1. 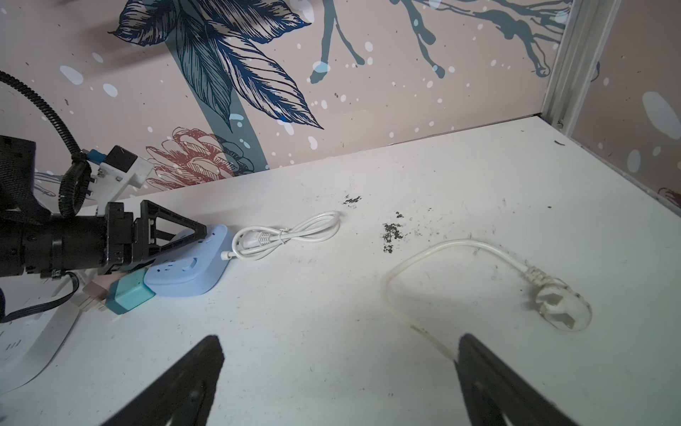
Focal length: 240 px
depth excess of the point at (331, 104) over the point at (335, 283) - 18.9 centimetres
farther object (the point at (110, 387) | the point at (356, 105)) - The point at (356, 105)
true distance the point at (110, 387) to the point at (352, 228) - 30.8 centimetres
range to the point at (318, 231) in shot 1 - 34.1 centimetres
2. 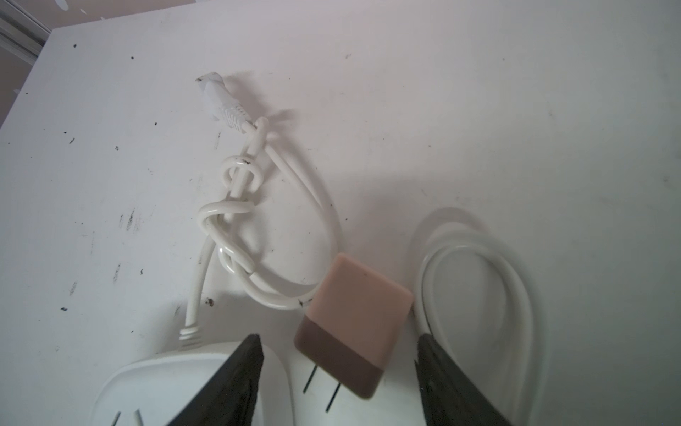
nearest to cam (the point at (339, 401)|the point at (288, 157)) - The point at (339, 401)
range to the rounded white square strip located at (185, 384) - 10.9 centimetres
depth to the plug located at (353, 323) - 10.4 centimetres
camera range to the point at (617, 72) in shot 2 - 13.3 centimetres
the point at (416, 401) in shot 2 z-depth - 11.3 centimetres
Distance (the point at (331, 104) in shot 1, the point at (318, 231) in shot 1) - 25.2 centimetres
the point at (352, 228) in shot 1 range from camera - 33.1 centimetres
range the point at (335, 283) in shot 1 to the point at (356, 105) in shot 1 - 32.8 centimetres
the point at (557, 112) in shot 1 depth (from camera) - 42.4 centimetres
